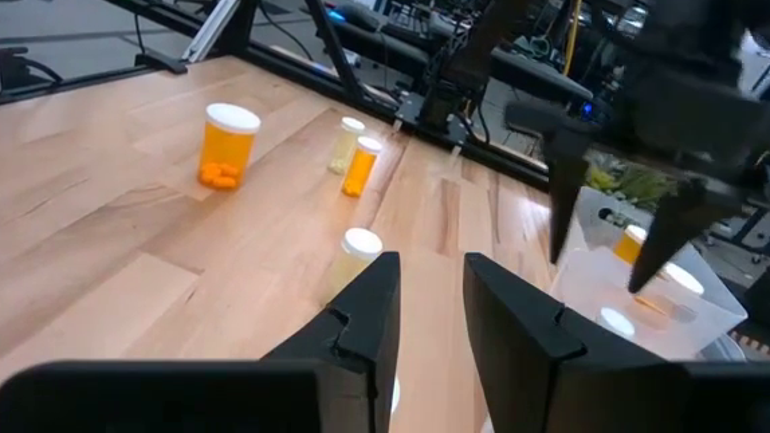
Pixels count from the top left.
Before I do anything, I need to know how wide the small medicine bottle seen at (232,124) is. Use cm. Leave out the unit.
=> 3.9
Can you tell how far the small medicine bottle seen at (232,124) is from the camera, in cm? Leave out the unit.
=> 37.0
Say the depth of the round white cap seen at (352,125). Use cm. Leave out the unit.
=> 49.0
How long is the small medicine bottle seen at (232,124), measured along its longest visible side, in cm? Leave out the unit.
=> 7.7
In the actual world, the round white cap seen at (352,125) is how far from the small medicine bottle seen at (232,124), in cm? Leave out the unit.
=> 15.2
